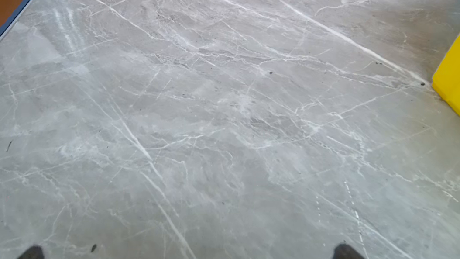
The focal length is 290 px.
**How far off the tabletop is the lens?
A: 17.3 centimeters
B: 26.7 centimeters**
A

